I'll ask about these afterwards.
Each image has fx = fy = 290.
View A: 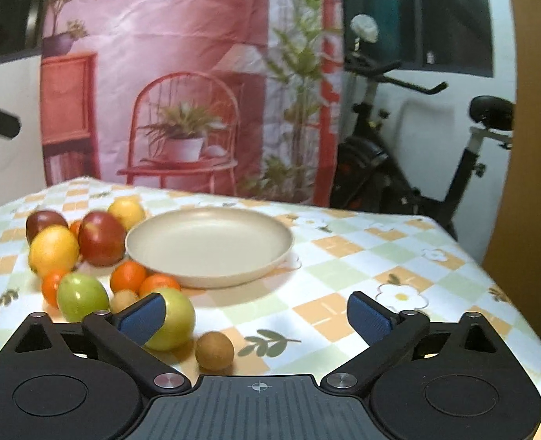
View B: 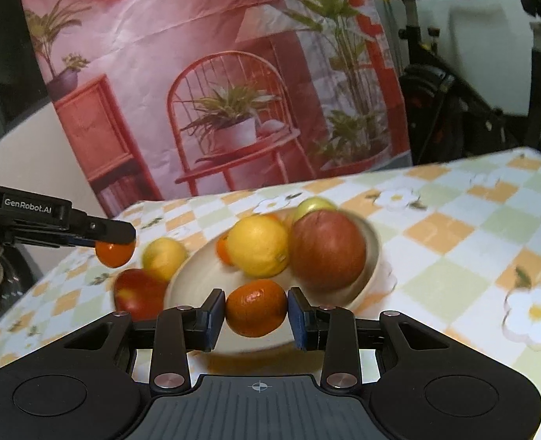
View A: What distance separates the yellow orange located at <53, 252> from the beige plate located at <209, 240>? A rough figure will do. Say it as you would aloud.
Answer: nineteen centimetres
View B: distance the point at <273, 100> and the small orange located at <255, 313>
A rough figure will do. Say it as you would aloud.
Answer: ninety-three centimetres
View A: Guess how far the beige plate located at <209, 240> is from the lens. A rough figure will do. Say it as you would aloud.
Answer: thirty-seven centimetres
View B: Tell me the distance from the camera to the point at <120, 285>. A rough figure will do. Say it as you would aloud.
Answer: twenty-four centimetres
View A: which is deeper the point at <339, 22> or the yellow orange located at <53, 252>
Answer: the point at <339, 22>
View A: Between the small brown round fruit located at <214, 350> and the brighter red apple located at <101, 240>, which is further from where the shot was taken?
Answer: the brighter red apple
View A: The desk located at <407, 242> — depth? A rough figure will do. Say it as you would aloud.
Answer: forty-one centimetres
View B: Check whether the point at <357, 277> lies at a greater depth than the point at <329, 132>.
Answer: no
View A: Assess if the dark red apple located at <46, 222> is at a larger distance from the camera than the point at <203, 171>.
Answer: no
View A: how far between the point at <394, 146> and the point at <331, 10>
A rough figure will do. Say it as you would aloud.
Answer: eighty centimetres
